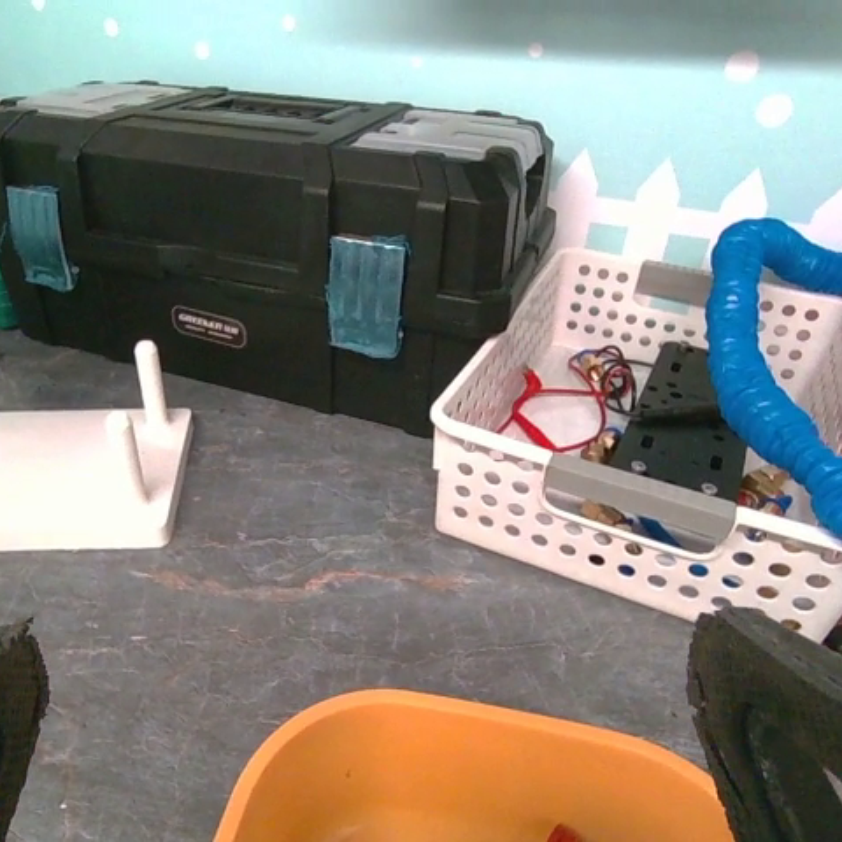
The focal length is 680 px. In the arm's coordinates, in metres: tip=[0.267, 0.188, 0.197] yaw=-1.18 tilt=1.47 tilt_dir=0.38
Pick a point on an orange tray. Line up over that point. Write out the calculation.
Orange tray: pixel (485, 772)
Going straight down, the gripper lands: below the image
Error right in the image: about 0.051 m
Error up in the image: about 0.068 m
Image right, in the arm's axes = (cos(yaw), sin(yaw)) = (cos(-1.18), sin(-1.18)) = (0.381, -0.925)
Image up, in the arm's axes = (-sin(yaw), cos(yaw)) = (0.925, 0.381)
Move = error right * image right + error up * image up = 0.051 * (0.381, -0.925) + 0.068 * (0.925, 0.381) = (0.082, -0.021) m
New position = tip + move = (0.267, 0.188) + (0.082, -0.021) = (0.349, 0.167) m
Distance to move = sqrt(0.082^2 + (-0.021)^2) = 0.085 m
Lined up already (within 0.02 m)? 0.085 >= 0.02, so no
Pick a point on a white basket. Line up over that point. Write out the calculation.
White basket: pixel (521, 474)
Going straight down, the gripper lands: below the image
Error right in the image: about 0.085 m
Error up in the image: about 0.199 m
Image right, in the arm's axes = (cos(yaw), sin(yaw)) = (cos(-1.18), sin(-1.18)) = (0.381, -0.925)
Image up, in the arm's axes = (-sin(yaw), cos(yaw)) = (0.925, 0.381)
Move = error right * image right + error up * image up = 0.085 * (0.381, -0.925) + 0.199 * (0.925, 0.381) = (0.216, -0.003) m
New position = tip + move = (0.267, 0.188) + (0.216, -0.003) = (0.483, 0.185) m
Distance to move = sqrt(0.216^2 + (-0.003)^2) = 0.216 m
Lined up already (within 0.02 m)? 0.216 >= 0.02, so no
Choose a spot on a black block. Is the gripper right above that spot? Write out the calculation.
Black block: pixel (679, 432)
Going straight down, the gripper lands: below the image
Error right in the image: about 0.206 m
Error up in the image: about 0.284 m
Image right, in the arm's axes = (cos(yaw), sin(yaw)) = (cos(-1.18), sin(-1.18)) = (0.381, -0.925)
Image up, in the arm's axes = (-sin(yaw), cos(yaw)) = (0.925, 0.381)
Move = error right * image right + error up * image up = 0.206 * (0.381, -0.925) + 0.284 * (0.925, 0.381) = (0.341, -0.082) m
New position = tip + move = (0.267, 0.188) + (0.341, -0.082) = (0.608, 0.106) m
Distance to move = sqrt(0.341^2 + (-0.082)^2) = 0.351 m
Lined up (within 0.02 m)? 0.351 >= 0.02, so no
